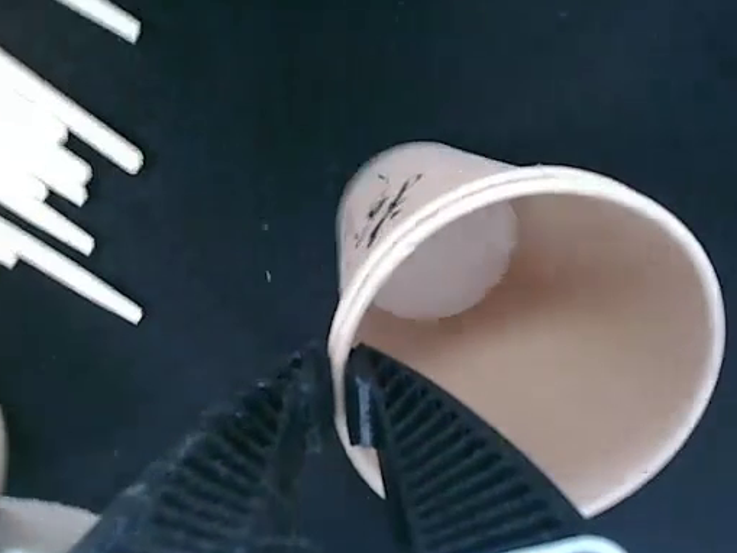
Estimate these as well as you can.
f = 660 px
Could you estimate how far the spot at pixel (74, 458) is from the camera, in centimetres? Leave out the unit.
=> 21.0
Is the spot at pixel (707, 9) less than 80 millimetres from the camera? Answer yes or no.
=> No.
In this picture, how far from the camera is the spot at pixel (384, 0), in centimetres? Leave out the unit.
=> 18.5
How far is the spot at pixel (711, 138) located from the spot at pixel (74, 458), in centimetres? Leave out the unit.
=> 22.5
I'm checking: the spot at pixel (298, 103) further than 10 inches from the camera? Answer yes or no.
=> No.
